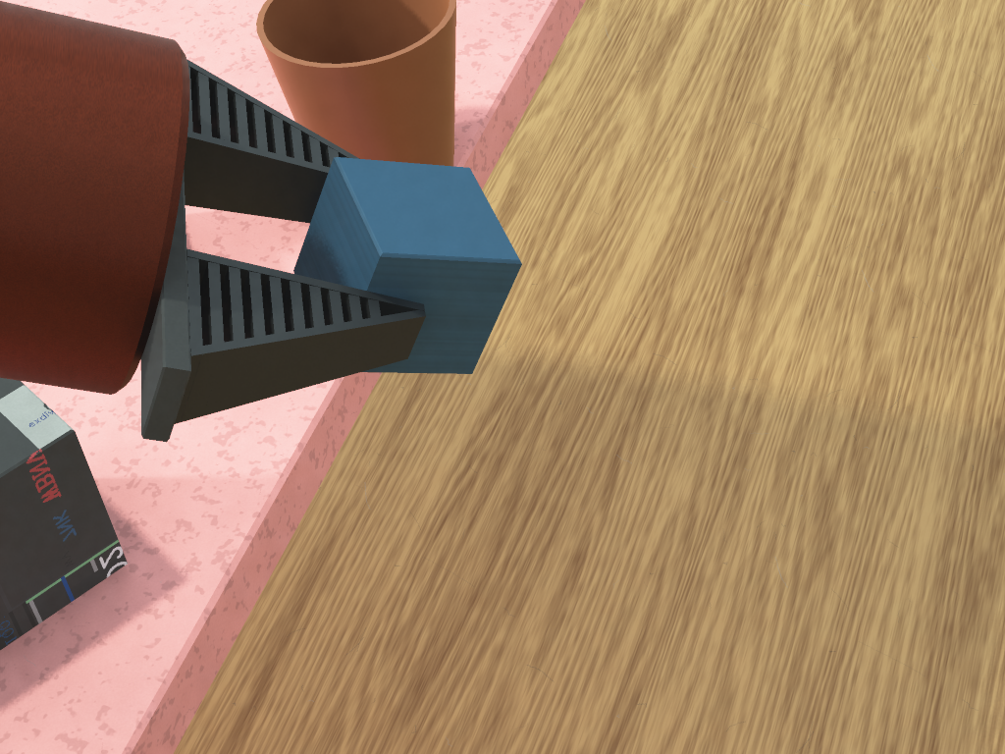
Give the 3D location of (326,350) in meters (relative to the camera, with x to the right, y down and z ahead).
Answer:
(-0.040, -0.006, 0.403)

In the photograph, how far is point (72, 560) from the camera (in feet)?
2.124

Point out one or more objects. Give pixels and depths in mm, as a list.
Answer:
- block (415,252): 415 mm

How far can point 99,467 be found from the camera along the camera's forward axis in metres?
0.708

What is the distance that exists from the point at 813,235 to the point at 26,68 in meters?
1.532

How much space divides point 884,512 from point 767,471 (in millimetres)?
113

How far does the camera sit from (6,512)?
24.24 inches

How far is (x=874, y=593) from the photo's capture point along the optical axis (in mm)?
1502

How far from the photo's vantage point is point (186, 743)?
147.2 cm

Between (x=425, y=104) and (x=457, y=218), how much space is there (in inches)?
13.51

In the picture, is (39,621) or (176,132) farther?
(39,621)

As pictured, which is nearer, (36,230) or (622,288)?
(36,230)

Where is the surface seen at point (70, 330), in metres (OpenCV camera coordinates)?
(-0.094, -0.010, 0.385)

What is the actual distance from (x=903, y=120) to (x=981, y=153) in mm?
102

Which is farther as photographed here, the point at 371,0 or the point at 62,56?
the point at 371,0

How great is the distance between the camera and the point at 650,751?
1.414 m

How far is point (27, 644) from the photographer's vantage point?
0.646 metres

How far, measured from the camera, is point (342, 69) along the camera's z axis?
73.5cm
